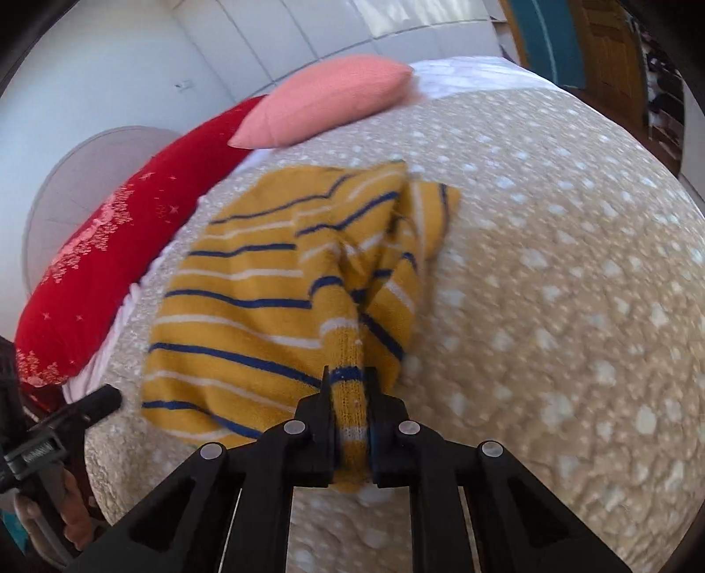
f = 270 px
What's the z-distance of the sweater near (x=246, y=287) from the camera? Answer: 15.8 centimeters.
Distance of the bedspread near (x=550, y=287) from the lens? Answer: 12.5 centimeters.
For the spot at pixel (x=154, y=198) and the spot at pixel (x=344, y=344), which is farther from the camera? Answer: The spot at pixel (x=154, y=198).
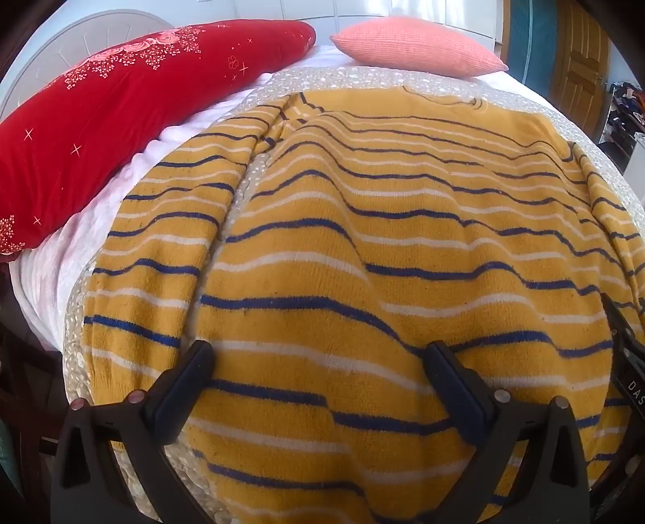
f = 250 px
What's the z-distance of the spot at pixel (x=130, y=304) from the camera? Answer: 10.6 centimeters.
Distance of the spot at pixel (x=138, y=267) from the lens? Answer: 11.9 centimeters.
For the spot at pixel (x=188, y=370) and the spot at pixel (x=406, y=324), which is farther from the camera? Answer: The spot at pixel (x=406, y=324).
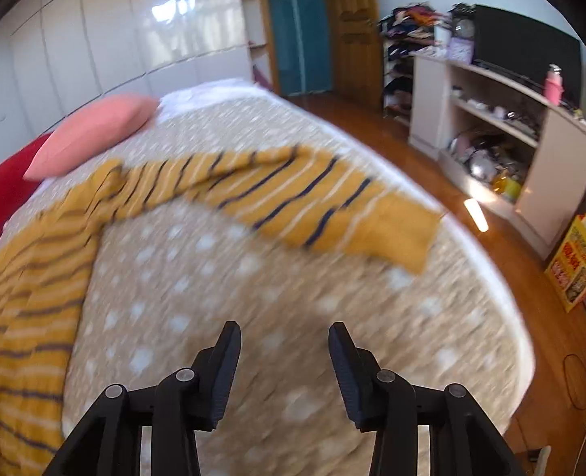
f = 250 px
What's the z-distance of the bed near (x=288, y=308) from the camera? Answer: 14.0 centimeters.
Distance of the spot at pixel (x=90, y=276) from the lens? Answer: 16.4 centimeters.
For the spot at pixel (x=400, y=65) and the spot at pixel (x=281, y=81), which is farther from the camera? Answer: The spot at pixel (x=281, y=81).
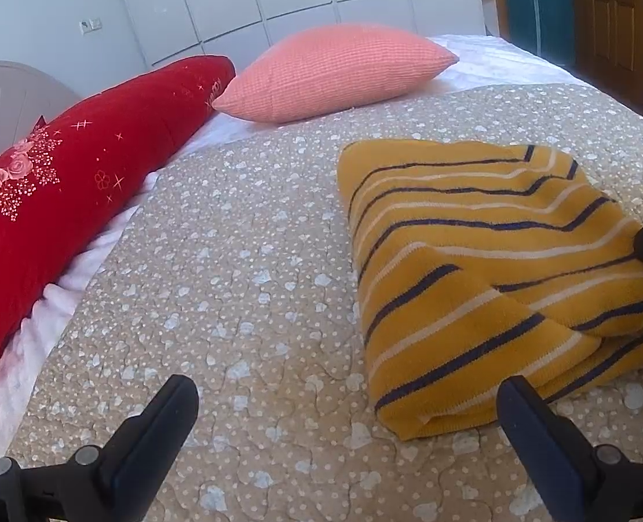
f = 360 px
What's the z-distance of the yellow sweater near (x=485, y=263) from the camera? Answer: 17.2 centimeters.
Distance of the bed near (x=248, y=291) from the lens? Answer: 29.6 centimeters.
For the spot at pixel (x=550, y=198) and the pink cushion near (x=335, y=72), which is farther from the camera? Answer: The pink cushion near (x=335, y=72).
